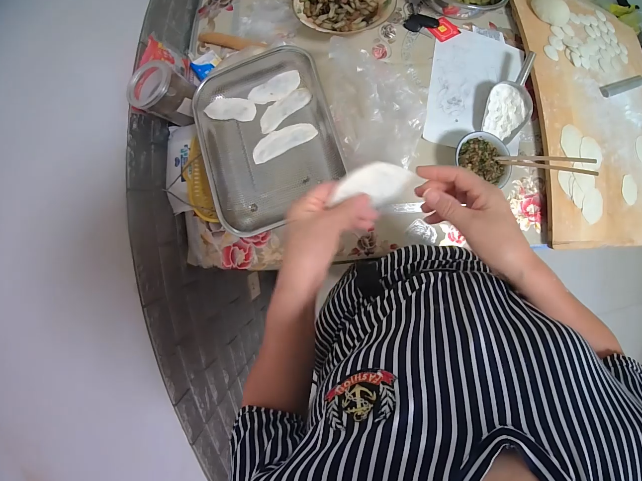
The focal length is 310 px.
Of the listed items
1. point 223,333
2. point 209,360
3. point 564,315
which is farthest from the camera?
point 223,333

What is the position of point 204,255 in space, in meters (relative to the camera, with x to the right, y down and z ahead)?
(-0.251, 0.027, 0.618)

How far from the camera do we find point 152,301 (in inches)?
19.01

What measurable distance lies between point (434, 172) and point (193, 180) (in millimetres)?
427

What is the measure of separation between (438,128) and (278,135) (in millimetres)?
308

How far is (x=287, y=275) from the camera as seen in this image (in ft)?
1.040

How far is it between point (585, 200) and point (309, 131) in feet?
1.958

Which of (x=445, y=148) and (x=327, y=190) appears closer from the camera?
(x=327, y=190)

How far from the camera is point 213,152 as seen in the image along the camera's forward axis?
48.1cm

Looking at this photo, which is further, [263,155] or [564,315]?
[263,155]

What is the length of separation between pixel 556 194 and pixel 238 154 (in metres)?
0.628

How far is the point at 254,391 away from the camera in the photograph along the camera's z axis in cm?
31.8

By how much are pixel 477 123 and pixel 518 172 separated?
0.138 metres

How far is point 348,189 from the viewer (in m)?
0.335

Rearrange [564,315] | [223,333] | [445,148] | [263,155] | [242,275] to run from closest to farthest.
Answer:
[564,315], [263,155], [445,148], [223,333], [242,275]

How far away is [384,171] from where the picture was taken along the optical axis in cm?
32.5

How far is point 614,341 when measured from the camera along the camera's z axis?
229 mm

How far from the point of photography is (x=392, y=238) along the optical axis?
568 mm

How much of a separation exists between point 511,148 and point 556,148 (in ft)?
0.360

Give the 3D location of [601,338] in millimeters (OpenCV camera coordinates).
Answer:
(333, 109, 233)

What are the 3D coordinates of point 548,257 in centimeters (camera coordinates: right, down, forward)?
(154.9, 8.5, 166.9)

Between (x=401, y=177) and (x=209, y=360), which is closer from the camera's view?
(x=401, y=177)

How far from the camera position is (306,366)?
0.334 metres
